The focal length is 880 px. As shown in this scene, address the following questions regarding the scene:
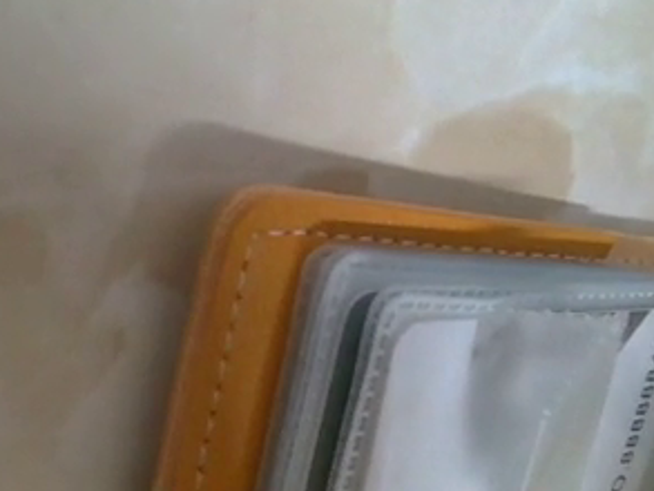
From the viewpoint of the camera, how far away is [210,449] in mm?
82

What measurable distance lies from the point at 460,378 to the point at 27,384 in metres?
0.043

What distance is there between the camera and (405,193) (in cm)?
9.9

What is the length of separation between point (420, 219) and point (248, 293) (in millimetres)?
23

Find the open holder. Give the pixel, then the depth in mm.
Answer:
(190, 460), 83 mm

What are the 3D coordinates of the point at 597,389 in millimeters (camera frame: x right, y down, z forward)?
(31, 17, 109)

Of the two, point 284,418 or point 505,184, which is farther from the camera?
point 505,184

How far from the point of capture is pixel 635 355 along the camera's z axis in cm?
11.2

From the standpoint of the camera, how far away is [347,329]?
84 millimetres

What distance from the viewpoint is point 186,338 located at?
8.4 centimetres

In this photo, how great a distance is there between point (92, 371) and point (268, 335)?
0.67 inches

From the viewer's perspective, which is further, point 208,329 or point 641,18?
point 641,18

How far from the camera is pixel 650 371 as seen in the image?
116 mm

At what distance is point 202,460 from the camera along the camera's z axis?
83 millimetres

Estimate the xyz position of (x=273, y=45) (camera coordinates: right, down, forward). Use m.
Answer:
(-0.005, -0.019, 0.085)

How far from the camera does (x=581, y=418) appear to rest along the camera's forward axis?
0.109 metres

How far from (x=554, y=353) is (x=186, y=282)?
42 mm
